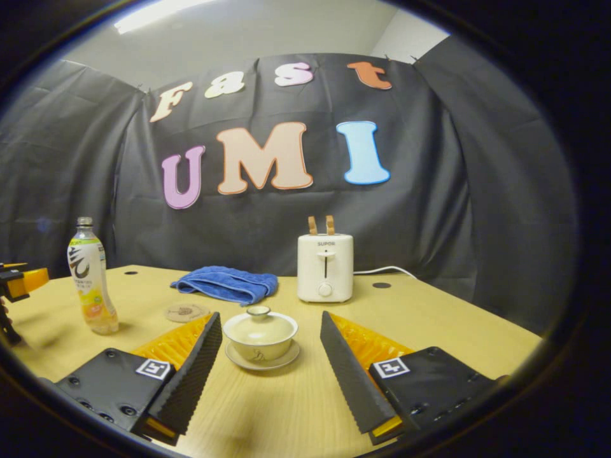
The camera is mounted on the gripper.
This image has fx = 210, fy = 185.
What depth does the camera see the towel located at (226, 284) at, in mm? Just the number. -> 491
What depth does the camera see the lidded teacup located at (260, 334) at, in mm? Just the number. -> 205
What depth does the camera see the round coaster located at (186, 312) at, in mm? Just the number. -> 352
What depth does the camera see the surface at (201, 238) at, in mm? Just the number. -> 844
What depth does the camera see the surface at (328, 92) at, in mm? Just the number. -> 777
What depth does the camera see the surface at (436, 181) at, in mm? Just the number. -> 702
